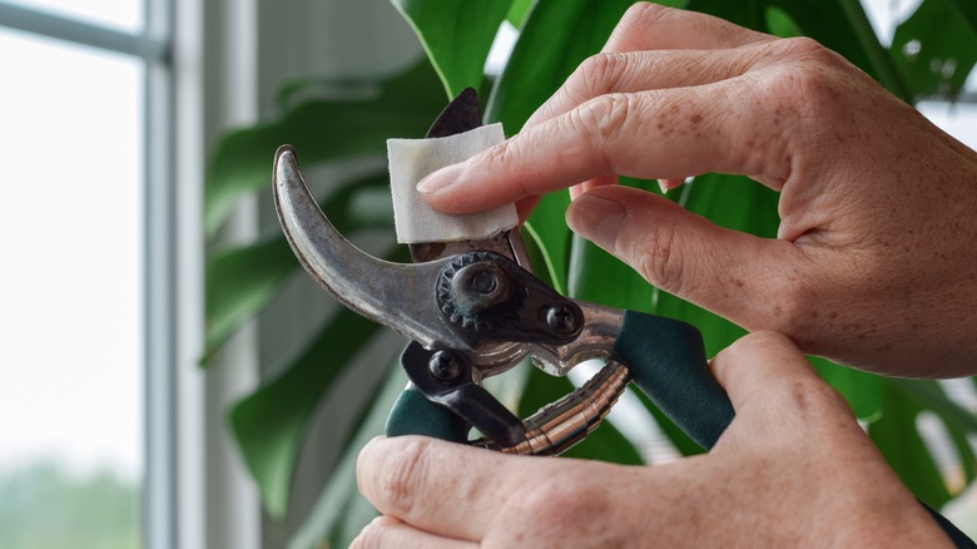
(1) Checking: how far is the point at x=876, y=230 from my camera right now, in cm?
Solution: 36.3 cm.
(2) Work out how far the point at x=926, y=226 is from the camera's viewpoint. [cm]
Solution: 36.8 cm.
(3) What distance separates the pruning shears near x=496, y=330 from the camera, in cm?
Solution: 37.1 cm.
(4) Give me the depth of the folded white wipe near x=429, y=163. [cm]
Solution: 38.5 cm.
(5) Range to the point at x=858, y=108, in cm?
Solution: 36.5 cm.
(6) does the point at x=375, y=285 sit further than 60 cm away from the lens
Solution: No.
